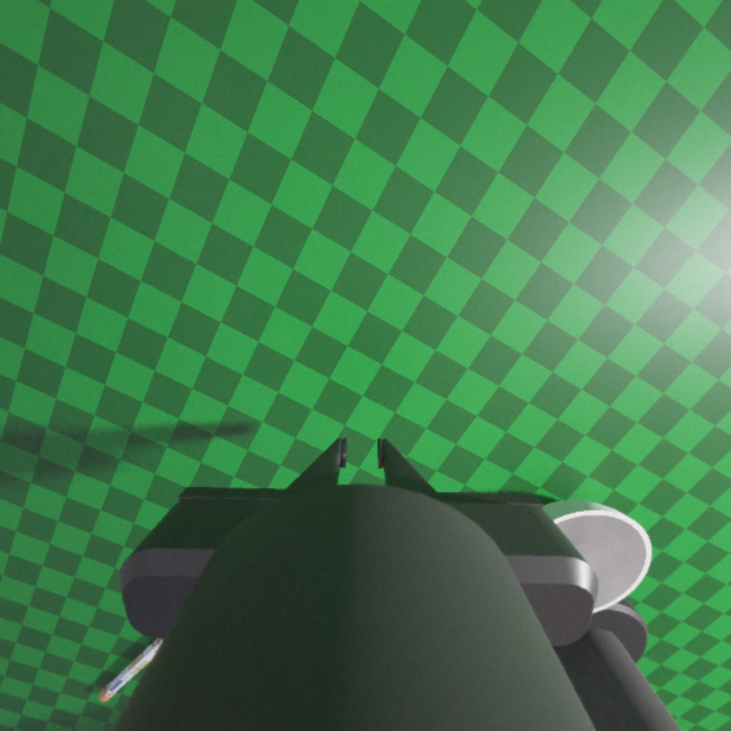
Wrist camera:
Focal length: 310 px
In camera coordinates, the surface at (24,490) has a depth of 0.205 metres.
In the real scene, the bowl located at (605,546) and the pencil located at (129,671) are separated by 0.368 metres, point to point.
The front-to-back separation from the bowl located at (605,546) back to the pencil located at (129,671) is 0.035 metres.
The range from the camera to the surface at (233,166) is 0.152 metres.
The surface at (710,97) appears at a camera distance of 0.146 metres.
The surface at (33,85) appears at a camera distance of 0.141 metres.
